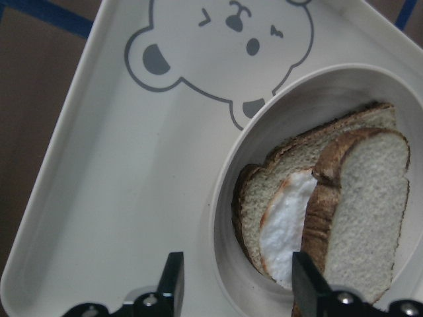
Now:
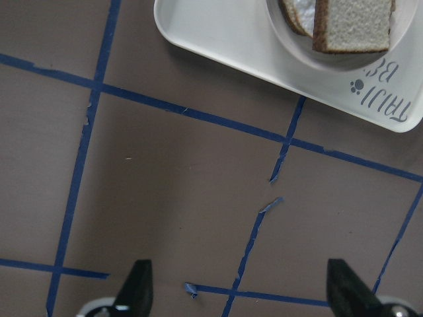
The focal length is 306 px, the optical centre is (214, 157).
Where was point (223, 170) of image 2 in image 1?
out of view
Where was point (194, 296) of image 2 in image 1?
out of view
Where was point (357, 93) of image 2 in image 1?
out of view
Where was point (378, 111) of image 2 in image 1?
out of view
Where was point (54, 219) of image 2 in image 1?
out of view
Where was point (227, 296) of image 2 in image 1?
out of view
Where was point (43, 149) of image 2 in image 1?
out of view
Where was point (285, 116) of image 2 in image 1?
out of view
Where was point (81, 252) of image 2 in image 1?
out of view
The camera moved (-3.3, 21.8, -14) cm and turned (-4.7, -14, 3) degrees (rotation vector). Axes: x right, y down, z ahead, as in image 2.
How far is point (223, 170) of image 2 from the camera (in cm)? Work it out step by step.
Match in image 1: out of view, so can't triangulate
Depth ≈ 42.2 cm
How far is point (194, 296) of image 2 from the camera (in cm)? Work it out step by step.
Match in image 1: out of view, so can't triangulate
Depth ≈ 47.1 cm
